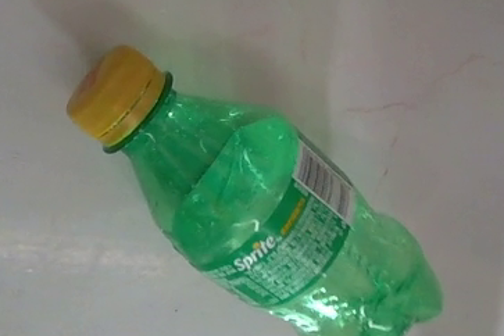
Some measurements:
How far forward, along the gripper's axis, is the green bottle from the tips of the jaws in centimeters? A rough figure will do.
7 centimetres.
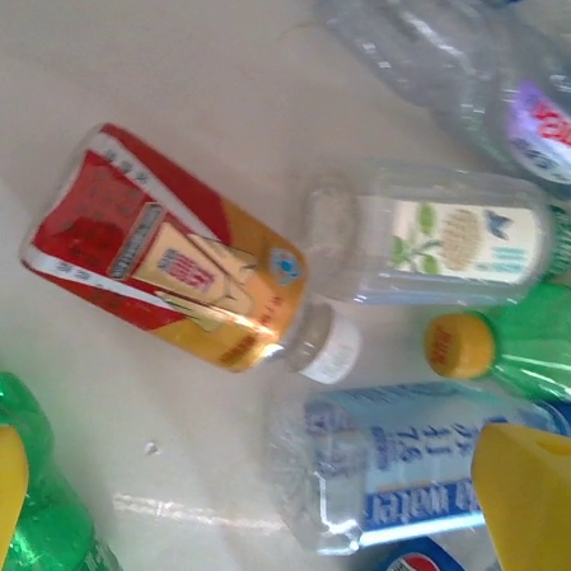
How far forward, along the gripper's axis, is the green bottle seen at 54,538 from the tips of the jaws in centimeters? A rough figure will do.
4 centimetres.
